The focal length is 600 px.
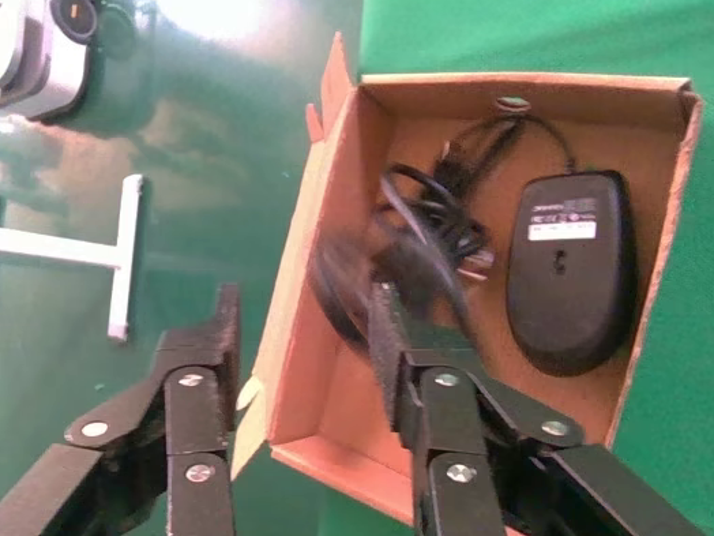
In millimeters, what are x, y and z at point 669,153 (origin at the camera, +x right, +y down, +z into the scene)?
(154, -57, 323)

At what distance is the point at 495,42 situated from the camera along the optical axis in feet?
1.25

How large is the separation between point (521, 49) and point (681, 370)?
0.20m

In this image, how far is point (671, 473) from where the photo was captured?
30.5 centimetres

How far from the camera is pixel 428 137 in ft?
1.27

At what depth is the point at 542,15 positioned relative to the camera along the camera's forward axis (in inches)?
14.60

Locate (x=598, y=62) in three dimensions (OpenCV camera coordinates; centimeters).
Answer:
(13.0, -11.3, 35.2)

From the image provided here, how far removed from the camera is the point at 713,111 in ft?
1.06

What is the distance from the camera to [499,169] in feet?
1.19

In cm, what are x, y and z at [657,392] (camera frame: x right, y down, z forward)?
(14.7, 6.2, 31.3)

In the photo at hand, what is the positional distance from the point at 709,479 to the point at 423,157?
0.745ft

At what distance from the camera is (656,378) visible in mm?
314

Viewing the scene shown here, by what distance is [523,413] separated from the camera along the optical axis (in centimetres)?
11.8

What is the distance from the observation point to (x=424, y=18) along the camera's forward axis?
408mm
